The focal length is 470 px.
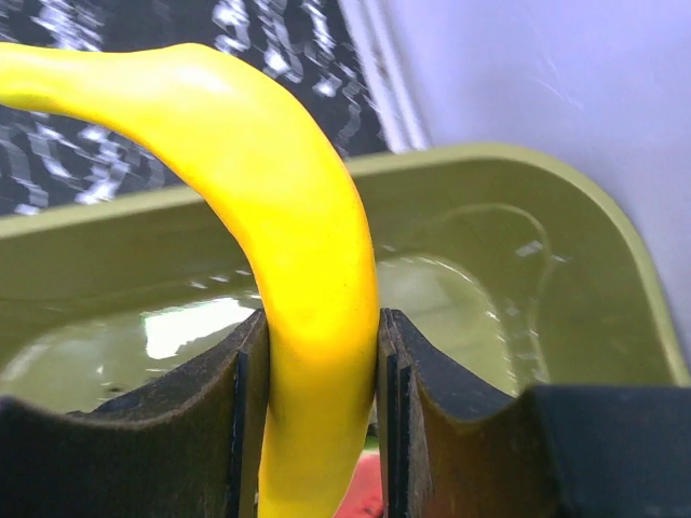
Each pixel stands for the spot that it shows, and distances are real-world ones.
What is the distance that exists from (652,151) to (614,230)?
39 mm

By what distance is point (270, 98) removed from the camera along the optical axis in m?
0.105

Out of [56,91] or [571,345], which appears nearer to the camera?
[56,91]

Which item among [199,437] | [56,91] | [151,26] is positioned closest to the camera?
[199,437]

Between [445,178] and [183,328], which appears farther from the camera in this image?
[183,328]

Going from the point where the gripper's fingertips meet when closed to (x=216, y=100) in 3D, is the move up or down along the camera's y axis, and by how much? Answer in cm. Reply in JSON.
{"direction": "up", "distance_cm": 5.3}

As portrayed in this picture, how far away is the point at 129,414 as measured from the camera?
0.066 m

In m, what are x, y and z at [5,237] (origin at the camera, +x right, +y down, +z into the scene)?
(-0.136, -0.008, 0.187)

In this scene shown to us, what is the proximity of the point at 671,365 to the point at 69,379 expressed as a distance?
1.124ft

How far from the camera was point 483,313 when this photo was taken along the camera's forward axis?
0.339m

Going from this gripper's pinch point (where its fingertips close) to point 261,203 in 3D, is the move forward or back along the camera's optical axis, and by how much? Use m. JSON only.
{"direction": "back", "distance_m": 0.043}

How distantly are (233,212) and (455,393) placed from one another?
6.3cm

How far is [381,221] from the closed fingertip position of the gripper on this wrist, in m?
0.130

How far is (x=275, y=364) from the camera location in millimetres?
124

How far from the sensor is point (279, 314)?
0.117 m

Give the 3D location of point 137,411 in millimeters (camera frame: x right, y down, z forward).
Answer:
(-30, 22, 68)

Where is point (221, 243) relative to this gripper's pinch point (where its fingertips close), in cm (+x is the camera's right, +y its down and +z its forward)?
(-6.0, -2.7, 10.2)

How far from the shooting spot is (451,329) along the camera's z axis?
0.337 meters

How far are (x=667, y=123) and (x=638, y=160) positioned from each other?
22mm

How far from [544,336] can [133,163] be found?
1.067 feet

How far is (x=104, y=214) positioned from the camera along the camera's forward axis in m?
0.192

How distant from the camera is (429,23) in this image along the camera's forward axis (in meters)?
0.389

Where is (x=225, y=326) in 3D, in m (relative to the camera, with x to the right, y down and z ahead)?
(-0.084, 0.047, 0.326)

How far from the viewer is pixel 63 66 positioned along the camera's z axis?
10.0cm

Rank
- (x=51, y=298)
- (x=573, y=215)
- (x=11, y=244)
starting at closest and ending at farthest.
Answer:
(x=11, y=244), (x=573, y=215), (x=51, y=298)

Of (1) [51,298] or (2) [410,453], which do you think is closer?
(2) [410,453]
